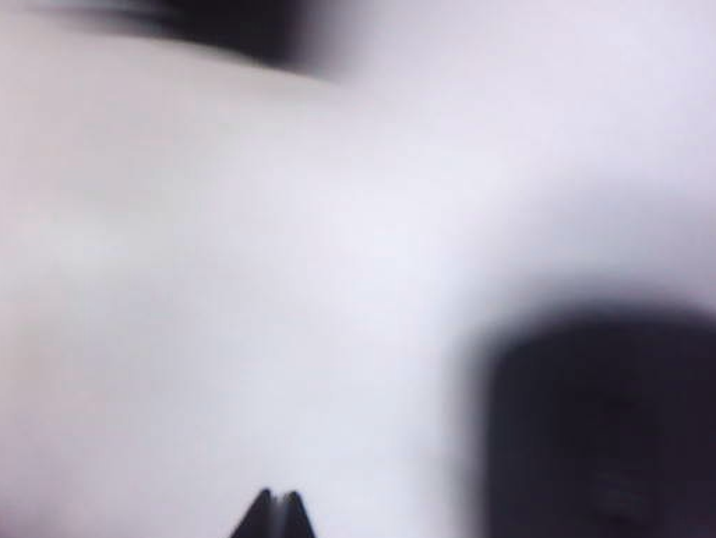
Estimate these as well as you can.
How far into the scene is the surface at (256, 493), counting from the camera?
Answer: 18.8 cm
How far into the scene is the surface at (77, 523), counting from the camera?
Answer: 23.2 cm
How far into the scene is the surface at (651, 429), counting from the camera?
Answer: 11.3 cm
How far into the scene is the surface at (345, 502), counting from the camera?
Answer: 17.4 cm
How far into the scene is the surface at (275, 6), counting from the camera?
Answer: 12.5 cm
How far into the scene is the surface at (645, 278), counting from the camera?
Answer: 12.6 cm
